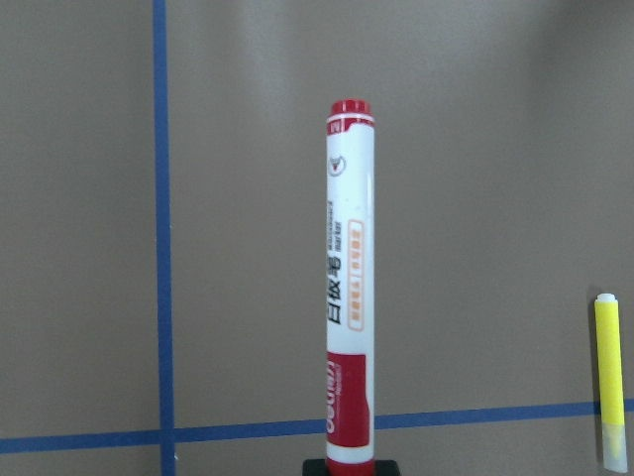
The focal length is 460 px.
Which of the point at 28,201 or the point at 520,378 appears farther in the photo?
the point at 520,378

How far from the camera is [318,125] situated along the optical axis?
345 millimetres

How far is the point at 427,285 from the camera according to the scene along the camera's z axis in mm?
346

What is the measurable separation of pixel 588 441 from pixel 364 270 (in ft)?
1.074

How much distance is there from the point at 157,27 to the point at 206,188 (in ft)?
0.414

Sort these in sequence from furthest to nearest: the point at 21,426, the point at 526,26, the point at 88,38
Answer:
the point at 526,26 > the point at 88,38 > the point at 21,426

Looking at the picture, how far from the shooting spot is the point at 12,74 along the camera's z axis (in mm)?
330

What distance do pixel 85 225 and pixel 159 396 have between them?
132 millimetres

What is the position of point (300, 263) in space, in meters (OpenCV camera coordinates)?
(-0.012, 0.017, 0.338)

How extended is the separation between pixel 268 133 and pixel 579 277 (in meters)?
0.264

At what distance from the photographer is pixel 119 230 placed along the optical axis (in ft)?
1.080

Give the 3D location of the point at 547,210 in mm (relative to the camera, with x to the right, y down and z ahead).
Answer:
(180, -23, 358)

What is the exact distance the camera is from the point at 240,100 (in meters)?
0.341

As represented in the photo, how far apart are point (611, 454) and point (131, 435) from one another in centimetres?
35.1

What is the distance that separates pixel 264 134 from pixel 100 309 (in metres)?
0.172

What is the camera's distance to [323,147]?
345 millimetres

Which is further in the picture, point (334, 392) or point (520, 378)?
point (520, 378)

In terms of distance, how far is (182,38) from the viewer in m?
0.341

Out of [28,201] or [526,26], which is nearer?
[28,201]

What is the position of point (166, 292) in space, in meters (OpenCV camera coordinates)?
(-0.107, 0.037, 0.329)

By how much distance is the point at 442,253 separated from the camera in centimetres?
34.8

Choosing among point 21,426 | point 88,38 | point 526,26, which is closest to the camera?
point 21,426

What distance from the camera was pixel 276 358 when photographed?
0.332 metres
